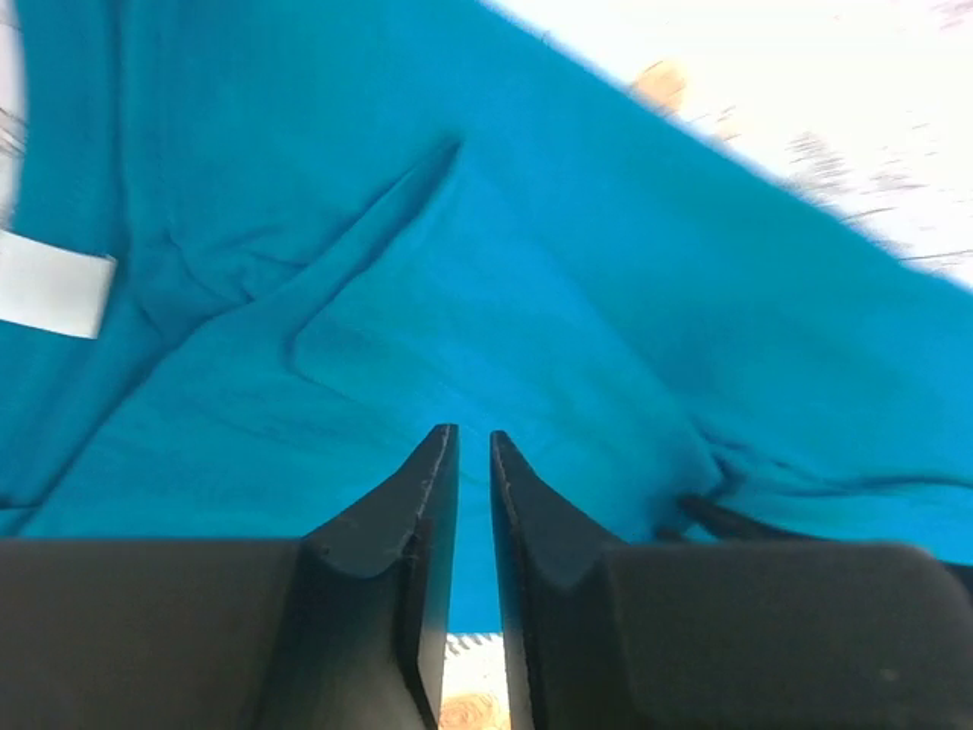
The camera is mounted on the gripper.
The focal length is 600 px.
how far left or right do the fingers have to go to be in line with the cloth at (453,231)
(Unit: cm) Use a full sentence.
Seen from the wrist camera, the cloth is offset from the fingertips by 0.5 centimeters to the left.

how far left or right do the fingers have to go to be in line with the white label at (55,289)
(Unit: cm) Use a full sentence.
Seen from the wrist camera, the white label at (55,289) is offset from the fingertips by 10.7 centimeters to the left.

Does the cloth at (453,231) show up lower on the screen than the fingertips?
No.

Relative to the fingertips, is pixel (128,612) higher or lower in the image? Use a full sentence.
Pixel (128,612) is lower in the image.

